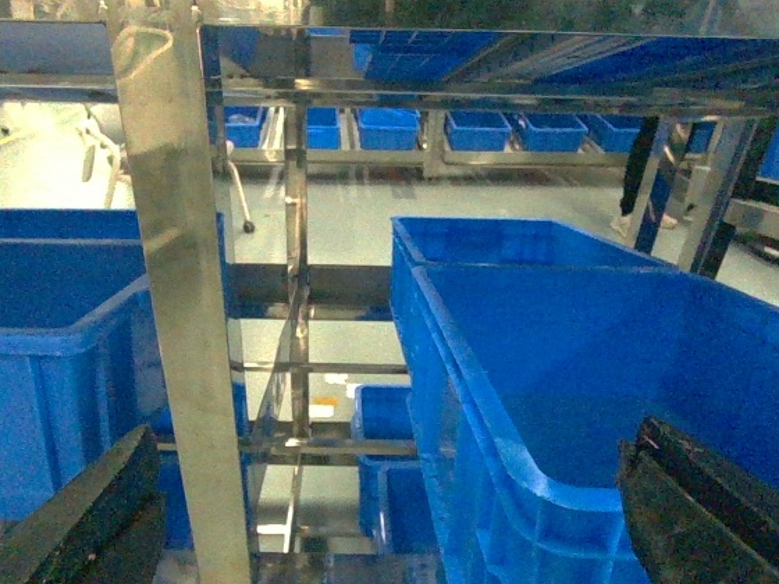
(1) In which direction and by how much should the end effector translate sideways to align with the steel post at pixel <181, 321>, in inches? Answer in JSON. Use signs: + is left.
Solution: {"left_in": 3.7}
(2) How far does the hand need to go straight ahead to be even with the steel post at pixel <181, 321>, in inches? Answer in JSON.
Solution: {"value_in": 7.1}
